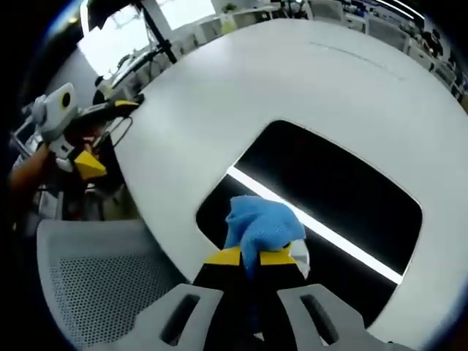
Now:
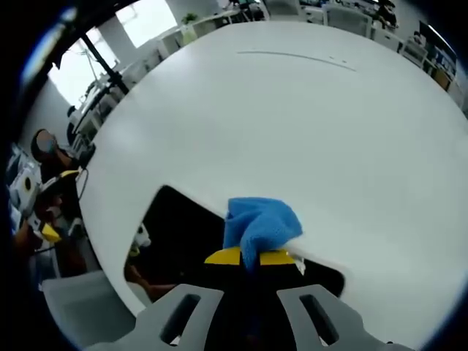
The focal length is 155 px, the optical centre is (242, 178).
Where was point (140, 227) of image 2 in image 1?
[240, 156]
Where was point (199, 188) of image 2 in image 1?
[316, 127]
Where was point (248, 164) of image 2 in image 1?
[352, 120]
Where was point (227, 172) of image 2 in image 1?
[337, 121]
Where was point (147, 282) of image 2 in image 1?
hidden
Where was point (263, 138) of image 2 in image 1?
[356, 106]
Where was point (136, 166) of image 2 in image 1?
[224, 105]
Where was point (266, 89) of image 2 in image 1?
[346, 76]
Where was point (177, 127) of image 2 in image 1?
[274, 82]
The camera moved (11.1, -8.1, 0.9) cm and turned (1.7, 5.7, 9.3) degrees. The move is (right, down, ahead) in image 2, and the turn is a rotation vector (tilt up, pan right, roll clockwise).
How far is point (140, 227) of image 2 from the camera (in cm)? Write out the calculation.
Match in image 1: (240, 156)
Lens distortion: too large to triangulate
Estimated depth ≈ 16.4 cm
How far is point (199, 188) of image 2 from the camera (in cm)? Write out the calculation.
Match in image 1: (316, 127)
Lens distortion: too large to triangulate
Estimated depth ≈ 16.9 cm
